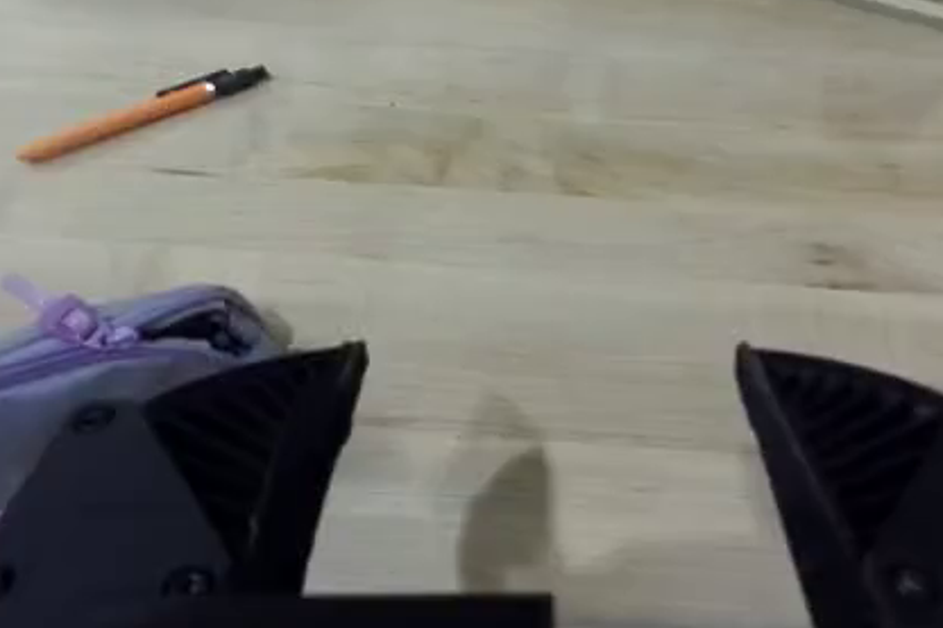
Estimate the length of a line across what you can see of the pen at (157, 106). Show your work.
True span ≈ 14.9 cm
Opposite edges: (16, 156), (266, 68)
Apparent span = √((266 − 16)² + (156 − 68)²) = 265 px
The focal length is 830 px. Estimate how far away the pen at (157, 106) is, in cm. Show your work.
Distance = focal length × true span ÷ apparent span = 830 × 14.9 ÷ 265 = 46.7 cm
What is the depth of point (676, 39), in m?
0.502
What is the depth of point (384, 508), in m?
0.414
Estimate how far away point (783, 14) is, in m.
0.506
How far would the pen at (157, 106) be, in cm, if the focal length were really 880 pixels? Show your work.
Distance = focal length × true span ÷ apparent span = 880 × 14.9 ÷ 265 = 49.5 cm
